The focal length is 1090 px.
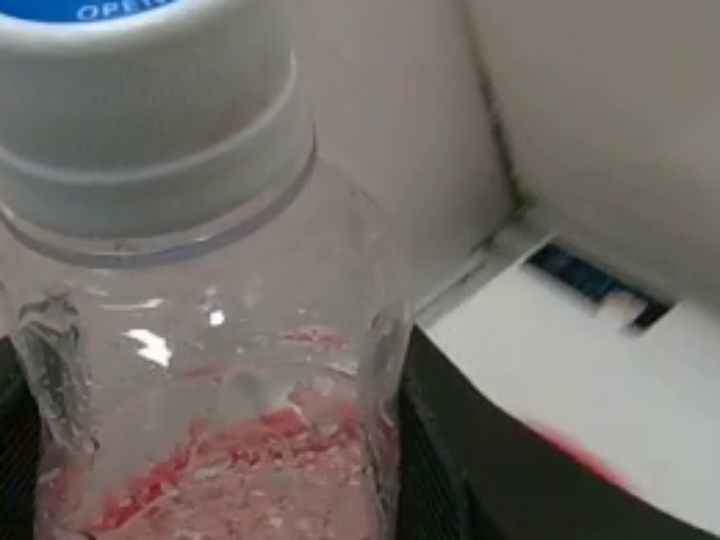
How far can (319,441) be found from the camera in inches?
4.48

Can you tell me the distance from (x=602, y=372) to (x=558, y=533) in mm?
579

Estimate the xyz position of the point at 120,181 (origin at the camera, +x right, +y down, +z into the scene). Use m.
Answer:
(-0.022, -0.008, 0.097)

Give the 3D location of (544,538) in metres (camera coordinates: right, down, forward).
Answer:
(0.013, 0.018, 0.077)

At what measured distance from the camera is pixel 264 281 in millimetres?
108

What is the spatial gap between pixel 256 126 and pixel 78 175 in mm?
17

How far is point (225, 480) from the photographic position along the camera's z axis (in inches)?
4.42

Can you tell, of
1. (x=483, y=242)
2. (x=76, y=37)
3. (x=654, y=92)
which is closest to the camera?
(x=76, y=37)

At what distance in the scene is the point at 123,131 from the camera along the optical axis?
95 millimetres

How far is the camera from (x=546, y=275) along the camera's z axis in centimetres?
71.4

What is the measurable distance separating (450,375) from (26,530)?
4.9 cm

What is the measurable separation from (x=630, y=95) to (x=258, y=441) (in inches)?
23.27

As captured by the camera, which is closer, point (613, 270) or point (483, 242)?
point (613, 270)

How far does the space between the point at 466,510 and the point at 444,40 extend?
675 millimetres

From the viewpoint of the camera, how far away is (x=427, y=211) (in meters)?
0.797

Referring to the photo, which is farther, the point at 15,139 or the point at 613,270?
the point at 613,270

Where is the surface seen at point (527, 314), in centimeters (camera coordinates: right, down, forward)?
(10.4, 2.7, 69.4)

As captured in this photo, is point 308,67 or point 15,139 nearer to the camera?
point 15,139

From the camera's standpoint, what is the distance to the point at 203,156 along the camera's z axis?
9.8 centimetres

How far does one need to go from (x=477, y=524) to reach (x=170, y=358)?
0.039 m

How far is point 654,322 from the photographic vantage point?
658 millimetres

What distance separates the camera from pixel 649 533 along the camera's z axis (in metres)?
0.079

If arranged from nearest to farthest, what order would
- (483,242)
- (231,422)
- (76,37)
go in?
1. (76,37)
2. (231,422)
3. (483,242)
